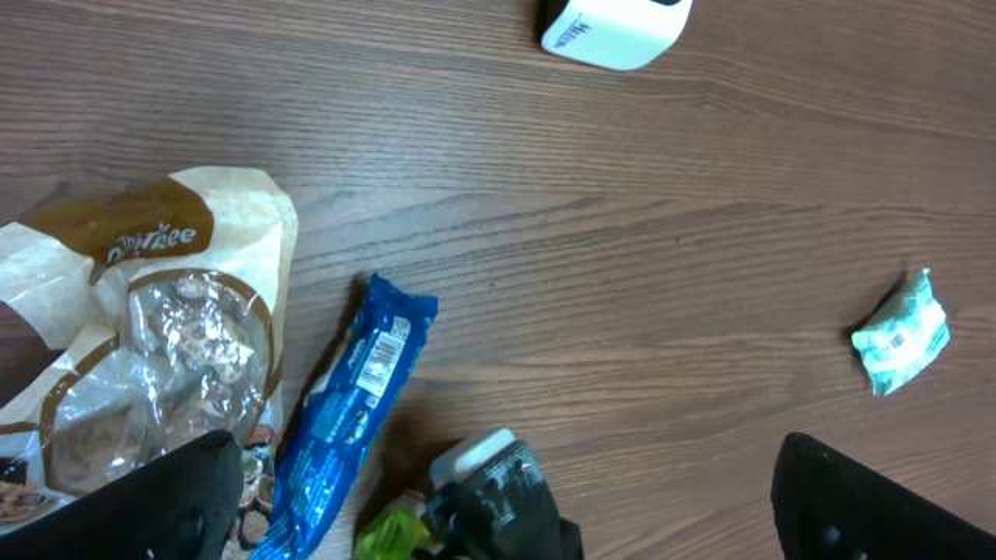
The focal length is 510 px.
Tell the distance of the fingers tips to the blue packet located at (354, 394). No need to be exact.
The fingertips are 217 mm from the blue packet located at (354, 394).

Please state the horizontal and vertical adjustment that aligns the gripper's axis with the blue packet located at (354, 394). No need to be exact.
To center the blue packet located at (354, 394) on the tool axis, the gripper moves 85 mm left and 115 mm down.

